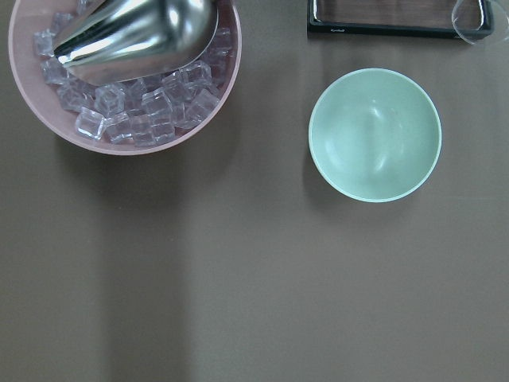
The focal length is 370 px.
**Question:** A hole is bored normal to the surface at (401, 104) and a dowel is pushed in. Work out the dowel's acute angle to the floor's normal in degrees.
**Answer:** Around 59 deg.

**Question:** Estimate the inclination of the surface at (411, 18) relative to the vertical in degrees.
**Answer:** Around 89 deg.

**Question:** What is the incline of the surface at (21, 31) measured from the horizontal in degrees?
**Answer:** Around 71 deg.

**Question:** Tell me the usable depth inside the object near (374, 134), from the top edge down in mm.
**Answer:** Around 46 mm.

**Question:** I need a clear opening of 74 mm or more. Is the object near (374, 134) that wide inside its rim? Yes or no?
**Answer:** Yes.

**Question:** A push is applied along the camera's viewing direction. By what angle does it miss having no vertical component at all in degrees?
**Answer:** Around 86 deg.

